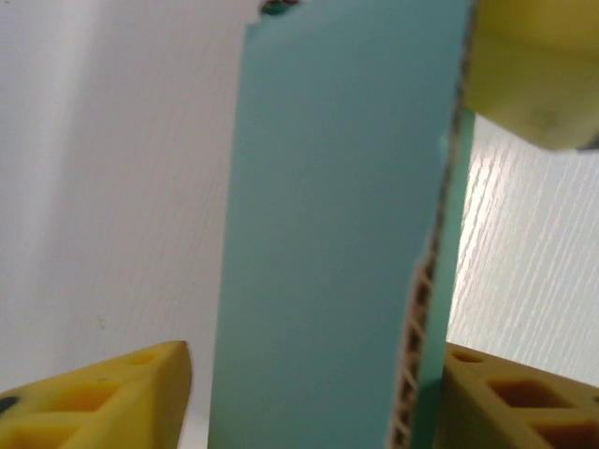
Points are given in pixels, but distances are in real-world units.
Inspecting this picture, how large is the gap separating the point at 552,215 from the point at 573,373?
83mm

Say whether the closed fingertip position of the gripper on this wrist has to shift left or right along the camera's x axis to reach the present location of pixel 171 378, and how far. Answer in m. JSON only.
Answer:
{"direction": "left", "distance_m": 0.029}

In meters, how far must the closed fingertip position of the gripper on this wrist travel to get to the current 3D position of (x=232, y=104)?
0.112

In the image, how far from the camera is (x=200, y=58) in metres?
0.155

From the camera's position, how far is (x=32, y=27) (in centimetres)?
14.8

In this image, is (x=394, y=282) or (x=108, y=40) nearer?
(x=394, y=282)

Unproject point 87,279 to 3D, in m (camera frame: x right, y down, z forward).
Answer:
(-0.092, 0.024, 0.161)

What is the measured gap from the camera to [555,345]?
7.22 inches

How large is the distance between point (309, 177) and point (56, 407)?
0.204ft

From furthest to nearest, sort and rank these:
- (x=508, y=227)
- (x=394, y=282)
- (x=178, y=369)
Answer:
(x=508, y=227) → (x=178, y=369) → (x=394, y=282)

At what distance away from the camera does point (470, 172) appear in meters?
0.169

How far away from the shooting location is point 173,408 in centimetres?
8.2

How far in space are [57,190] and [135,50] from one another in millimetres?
68

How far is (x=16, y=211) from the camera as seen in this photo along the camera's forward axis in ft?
0.509

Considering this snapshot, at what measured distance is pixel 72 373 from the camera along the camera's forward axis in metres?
0.073

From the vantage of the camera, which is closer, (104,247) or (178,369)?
(178,369)

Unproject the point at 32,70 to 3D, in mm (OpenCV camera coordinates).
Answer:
(-109, -63, 150)

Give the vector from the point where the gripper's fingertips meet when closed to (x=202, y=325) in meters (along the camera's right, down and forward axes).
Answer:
(-0.045, 0.012, 0.075)

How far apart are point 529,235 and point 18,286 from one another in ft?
0.771

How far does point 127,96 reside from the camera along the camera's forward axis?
154 millimetres

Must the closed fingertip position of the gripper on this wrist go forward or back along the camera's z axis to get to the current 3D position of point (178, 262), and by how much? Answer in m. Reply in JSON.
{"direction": "forward", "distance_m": 0.070}

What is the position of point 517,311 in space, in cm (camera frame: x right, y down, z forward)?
(10.9, 4.3, 17.9)

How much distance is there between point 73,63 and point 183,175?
0.064 metres

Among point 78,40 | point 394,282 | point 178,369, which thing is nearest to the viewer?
point 394,282

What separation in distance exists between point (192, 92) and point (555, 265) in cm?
18.9

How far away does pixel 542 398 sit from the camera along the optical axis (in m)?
0.068

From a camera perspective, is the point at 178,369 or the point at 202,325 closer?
the point at 178,369
